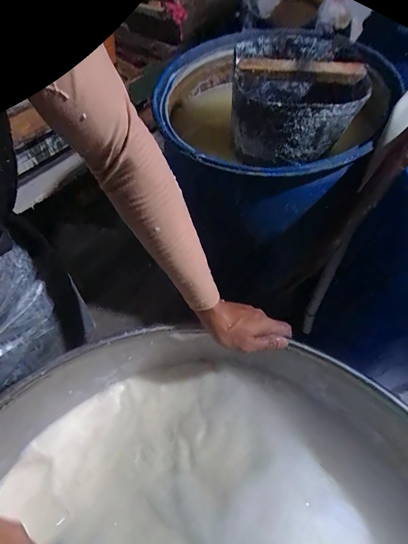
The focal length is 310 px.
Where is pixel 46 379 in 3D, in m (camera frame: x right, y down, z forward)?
(-0.239, 0.164, 0.473)

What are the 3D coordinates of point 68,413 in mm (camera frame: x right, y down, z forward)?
(-256, 266, 587)

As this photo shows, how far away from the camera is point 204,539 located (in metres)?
0.47

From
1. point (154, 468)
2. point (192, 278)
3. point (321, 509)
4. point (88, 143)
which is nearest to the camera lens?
point (88, 143)

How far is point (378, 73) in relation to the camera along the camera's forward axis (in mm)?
768

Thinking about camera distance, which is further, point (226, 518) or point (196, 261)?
point (226, 518)

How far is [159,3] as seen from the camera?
4.483ft

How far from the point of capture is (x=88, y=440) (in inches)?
22.30

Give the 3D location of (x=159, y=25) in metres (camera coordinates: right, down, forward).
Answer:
(-0.191, -1.064, 1.342)

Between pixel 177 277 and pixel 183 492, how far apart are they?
1.198ft

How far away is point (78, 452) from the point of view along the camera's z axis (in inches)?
21.77

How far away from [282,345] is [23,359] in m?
0.47

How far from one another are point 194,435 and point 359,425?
0.28m

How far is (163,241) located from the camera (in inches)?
15.44

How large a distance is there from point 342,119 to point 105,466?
761 millimetres

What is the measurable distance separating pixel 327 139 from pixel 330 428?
55.5cm

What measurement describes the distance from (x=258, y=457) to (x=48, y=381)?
357 millimetres

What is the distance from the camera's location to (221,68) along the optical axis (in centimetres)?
93.1

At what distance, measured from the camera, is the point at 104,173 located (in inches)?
13.65

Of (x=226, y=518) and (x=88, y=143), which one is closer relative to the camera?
(x=88, y=143)

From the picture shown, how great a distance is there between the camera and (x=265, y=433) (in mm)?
528

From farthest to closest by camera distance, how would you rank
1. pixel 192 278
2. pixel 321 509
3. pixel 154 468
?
1. pixel 154 468
2. pixel 321 509
3. pixel 192 278

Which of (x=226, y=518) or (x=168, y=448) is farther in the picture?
(x=168, y=448)
